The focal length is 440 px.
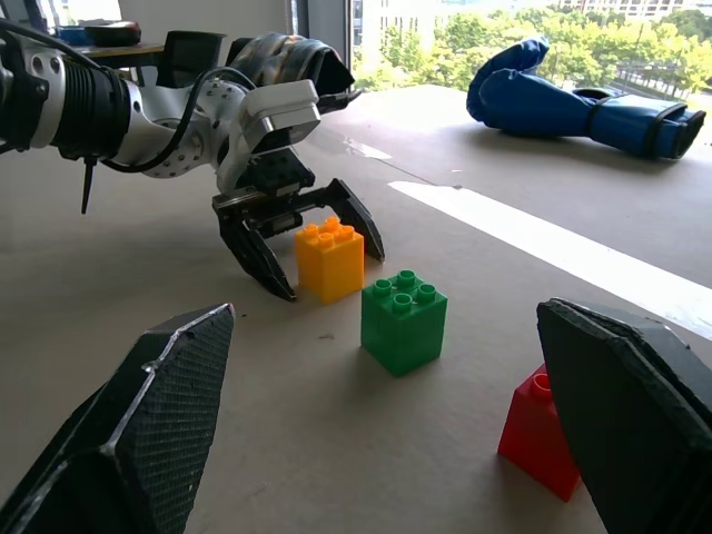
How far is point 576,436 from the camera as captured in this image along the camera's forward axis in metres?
0.08

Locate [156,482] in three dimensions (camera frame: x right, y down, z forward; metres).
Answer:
(-0.028, 0.031, 0.064)

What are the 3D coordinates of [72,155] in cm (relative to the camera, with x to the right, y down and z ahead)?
(-18.9, -7.8, 30.1)

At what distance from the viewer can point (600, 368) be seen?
74 mm

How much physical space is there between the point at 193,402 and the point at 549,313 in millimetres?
74

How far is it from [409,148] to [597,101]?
0.23m

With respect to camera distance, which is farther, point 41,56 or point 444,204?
point 444,204

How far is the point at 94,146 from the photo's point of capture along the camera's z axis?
0.29m

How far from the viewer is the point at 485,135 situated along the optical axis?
0.61 meters

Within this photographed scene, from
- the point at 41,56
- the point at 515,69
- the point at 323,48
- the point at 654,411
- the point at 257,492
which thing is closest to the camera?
the point at 654,411

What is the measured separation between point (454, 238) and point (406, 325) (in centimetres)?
15.7

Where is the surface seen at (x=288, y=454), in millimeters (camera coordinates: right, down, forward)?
(-25, 79, 186)

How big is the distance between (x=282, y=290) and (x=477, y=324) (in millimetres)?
121

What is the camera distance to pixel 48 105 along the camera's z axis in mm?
261

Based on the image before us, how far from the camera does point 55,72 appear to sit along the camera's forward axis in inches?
10.30

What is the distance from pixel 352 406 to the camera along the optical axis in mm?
208

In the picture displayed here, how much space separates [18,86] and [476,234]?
0.32 meters

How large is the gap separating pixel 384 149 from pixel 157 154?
304 millimetres

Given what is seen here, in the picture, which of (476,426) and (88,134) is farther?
(88,134)

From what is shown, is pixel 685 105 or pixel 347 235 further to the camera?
pixel 685 105

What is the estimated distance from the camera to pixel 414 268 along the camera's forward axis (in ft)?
1.02

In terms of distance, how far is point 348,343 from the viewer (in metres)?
0.25

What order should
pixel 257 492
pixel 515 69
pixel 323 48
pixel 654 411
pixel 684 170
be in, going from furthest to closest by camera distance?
pixel 323 48, pixel 515 69, pixel 684 170, pixel 257 492, pixel 654 411
